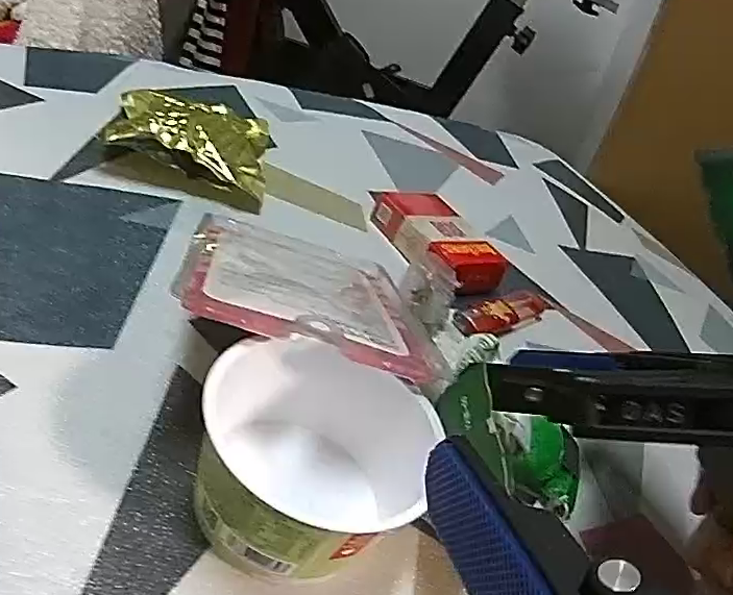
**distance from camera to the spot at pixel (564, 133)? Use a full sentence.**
The spot at pixel (564, 133) sits 1381 millimetres from the camera.

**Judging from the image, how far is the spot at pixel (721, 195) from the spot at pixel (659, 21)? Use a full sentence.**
The distance separating the spot at pixel (721, 195) and the spot at pixel (659, 21) is roughly 673 millimetres.

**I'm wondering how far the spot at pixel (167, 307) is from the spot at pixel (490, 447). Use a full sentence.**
The distance separating the spot at pixel (490, 447) and the spot at pixel (167, 307) is roughly 176 millimetres.

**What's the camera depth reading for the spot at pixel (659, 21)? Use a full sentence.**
The spot at pixel (659, 21) has a depth from the camera of 736 millimetres.

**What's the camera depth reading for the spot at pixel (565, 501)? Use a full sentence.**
The depth of the spot at pixel (565, 501) is 285 millimetres.

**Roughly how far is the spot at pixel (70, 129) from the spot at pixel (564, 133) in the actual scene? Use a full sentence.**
The actual distance between the spot at pixel (70, 129) and the spot at pixel (564, 133) is close to 1203 millimetres.

